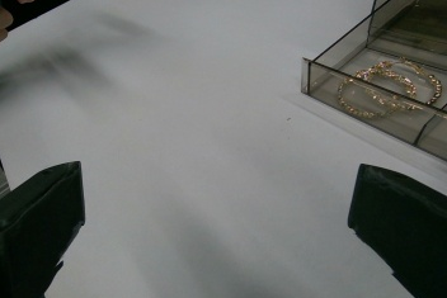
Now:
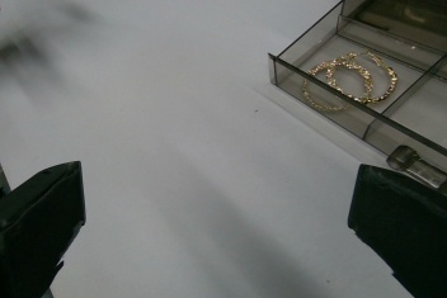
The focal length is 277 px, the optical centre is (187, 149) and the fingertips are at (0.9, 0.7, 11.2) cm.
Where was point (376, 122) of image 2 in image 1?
[427, 127]
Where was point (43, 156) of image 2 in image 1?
[53, 162]
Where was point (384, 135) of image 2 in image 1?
[440, 140]
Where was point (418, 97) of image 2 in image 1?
out of view
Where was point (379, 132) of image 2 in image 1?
[433, 138]
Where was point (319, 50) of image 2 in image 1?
[350, 62]
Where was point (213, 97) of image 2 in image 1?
[241, 106]
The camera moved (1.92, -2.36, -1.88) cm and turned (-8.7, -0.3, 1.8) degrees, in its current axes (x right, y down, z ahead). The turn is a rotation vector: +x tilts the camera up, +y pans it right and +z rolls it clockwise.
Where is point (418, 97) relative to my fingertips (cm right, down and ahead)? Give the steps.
Match in image 1: out of view, so can't triangulate
Depth ~ 17.3 cm
Right of the camera ~ 14.6 cm
Down from the camera ~ -3.3 cm
Offset = (right, down, depth) - fingertips = (14.6, -3.3, 17.3) - (0.9, 0.7, 11.2) = (13.7, -4.0, 6.1) cm
Between the fingers? no
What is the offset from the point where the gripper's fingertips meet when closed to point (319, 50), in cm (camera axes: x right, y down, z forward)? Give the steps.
Match in image 1: (350, 62)
Lens distortion: small
Without the rotation = (350, 62) rotated by (8.7, 0.3, -1.8) degrees = (359, 7)
Parallax in y = 7 - 50 = -43 px
Pixels from centre = 7 - 149 = -142 px
Depth = (focal length * move down - pixels from centre * move ahead) / parallax = (277 * (-2.36) - (-142) * (-1.88)) / (-43) = (-653.72 - 266.96) / (-43) = -920.68 / (-43) = 21.4 cm
Right of the camera ~ 10.3 cm
Down from the camera ~ -7.8 cm
Offset = (right, down, depth) - fingertips = (10.3, -7.8, 21.4) - (0.9, 0.7, 11.2) = (9.4, -8.5, 10.2) cm
Between the fingers? no
